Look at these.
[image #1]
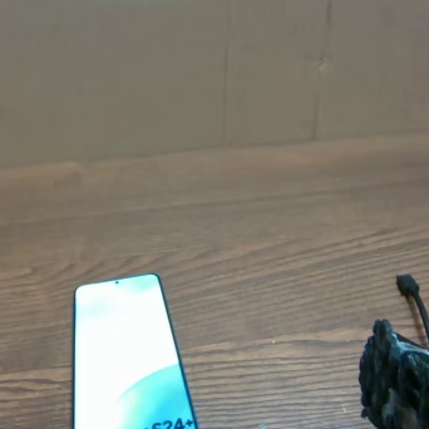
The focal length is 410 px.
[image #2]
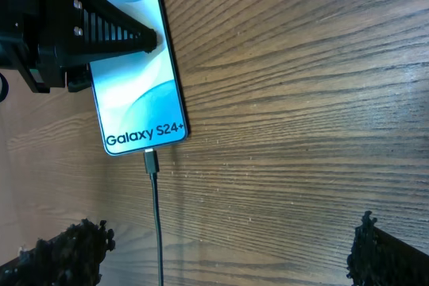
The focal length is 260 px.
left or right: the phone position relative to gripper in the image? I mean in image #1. left
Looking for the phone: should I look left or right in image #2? left
